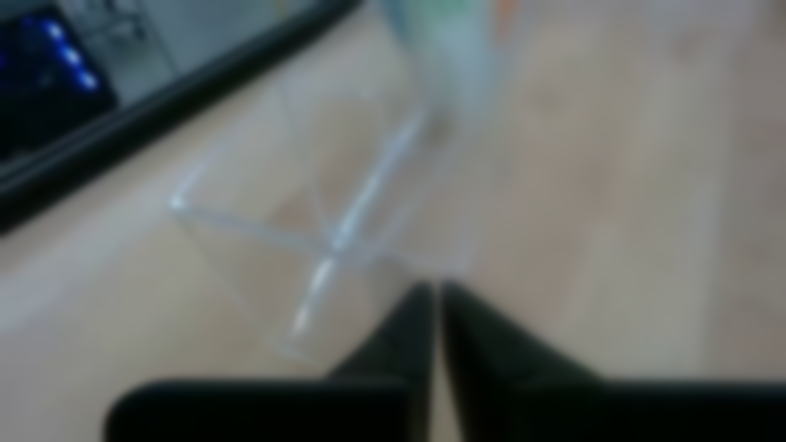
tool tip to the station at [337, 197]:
11.4cm
